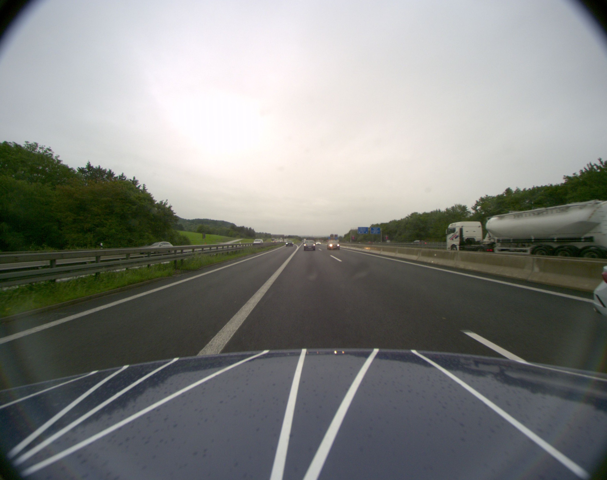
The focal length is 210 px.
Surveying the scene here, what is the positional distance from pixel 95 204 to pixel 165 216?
1241 centimetres

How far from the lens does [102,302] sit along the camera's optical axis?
6.40 m

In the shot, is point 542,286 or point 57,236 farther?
point 57,236

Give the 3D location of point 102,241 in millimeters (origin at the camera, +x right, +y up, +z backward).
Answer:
(-24981, 98, -26305)

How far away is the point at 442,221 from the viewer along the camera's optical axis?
74.0 m

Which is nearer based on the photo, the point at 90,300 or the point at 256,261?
the point at 90,300

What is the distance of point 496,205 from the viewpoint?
51.7 m

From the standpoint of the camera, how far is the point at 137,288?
7.98 metres

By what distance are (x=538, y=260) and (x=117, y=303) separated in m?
10.3

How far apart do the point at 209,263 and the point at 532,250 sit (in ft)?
75.3

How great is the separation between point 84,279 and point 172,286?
2.46 metres

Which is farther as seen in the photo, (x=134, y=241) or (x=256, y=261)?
(x=134, y=241)

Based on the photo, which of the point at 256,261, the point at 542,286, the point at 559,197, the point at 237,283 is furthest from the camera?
the point at 559,197

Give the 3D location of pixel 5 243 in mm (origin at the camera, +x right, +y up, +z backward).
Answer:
(-36366, -84, -25918)

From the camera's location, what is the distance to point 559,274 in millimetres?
3754

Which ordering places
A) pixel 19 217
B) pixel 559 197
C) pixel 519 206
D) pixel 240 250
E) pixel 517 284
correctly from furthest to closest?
pixel 519 206 > pixel 559 197 > pixel 19 217 > pixel 240 250 > pixel 517 284

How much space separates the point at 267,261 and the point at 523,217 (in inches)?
789

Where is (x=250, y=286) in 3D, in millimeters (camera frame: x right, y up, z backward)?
(-1974, -1634, -7836)

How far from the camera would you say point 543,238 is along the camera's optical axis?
14932 millimetres

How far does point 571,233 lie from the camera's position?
43.1ft

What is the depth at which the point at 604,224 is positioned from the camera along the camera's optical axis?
1161 cm

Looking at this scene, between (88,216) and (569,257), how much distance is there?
122 ft

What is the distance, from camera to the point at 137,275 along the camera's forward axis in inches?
345
